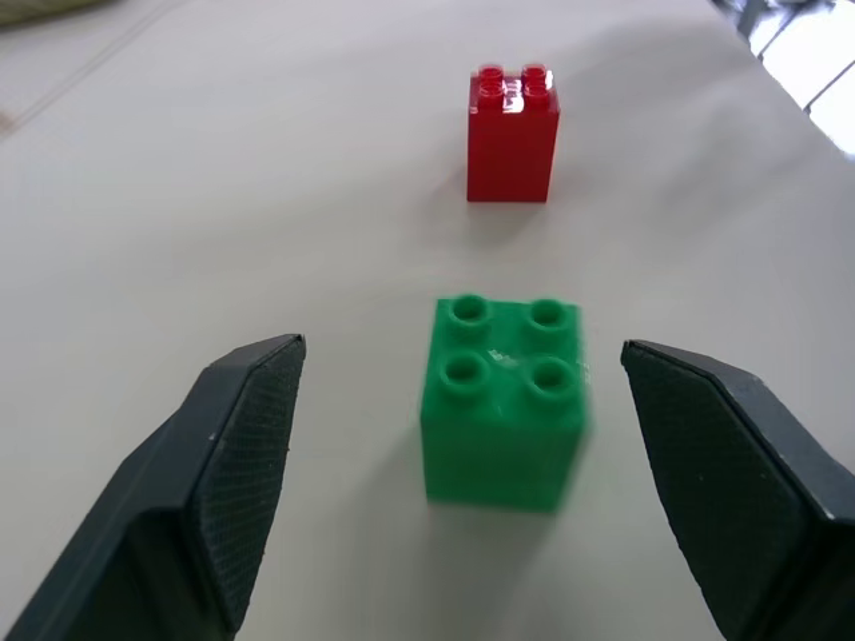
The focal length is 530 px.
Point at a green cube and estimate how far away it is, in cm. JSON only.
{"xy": [506, 401], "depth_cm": 9.9}
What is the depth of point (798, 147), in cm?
21.5
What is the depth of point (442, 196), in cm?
21.0
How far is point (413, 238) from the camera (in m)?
0.19
